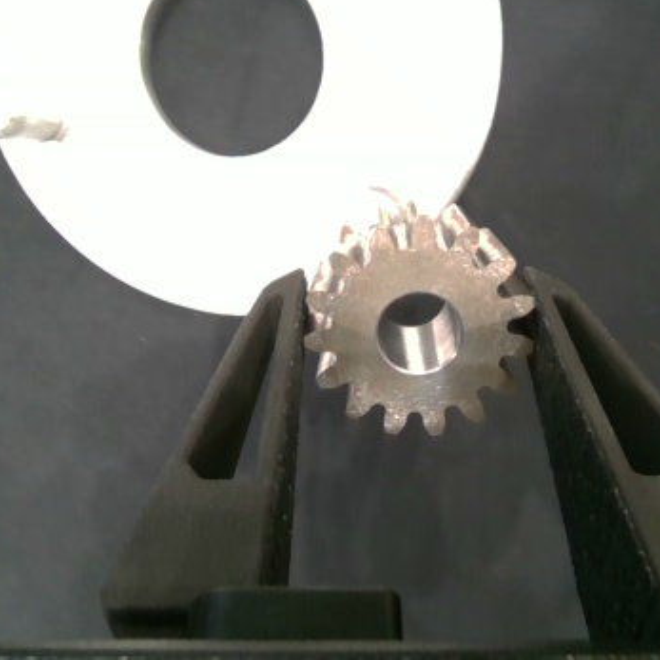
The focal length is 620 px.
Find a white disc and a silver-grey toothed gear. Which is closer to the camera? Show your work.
White disc: pixel (196, 221), depth ≈ 17.4 cm
Silver-grey toothed gear: pixel (411, 337), depth ≈ 11.9 cm
Compare the depths: 11.9 < 17.4
Closer: silver-grey toothed gear
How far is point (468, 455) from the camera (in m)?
0.20
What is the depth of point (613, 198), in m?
0.17
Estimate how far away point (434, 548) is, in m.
0.20
